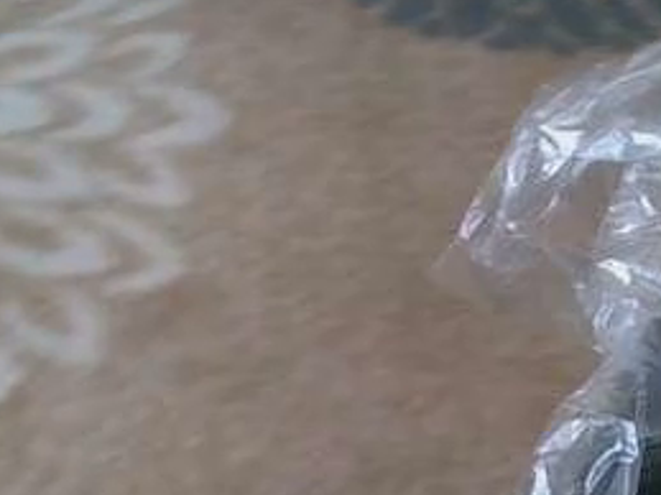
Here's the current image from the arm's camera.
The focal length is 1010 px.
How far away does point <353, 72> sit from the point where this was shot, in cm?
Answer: 60.1
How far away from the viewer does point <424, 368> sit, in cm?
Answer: 49.1
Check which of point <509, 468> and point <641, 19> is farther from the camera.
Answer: point <641, 19>
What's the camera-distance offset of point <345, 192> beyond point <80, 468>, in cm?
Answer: 10.0
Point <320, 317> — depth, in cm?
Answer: 50.4
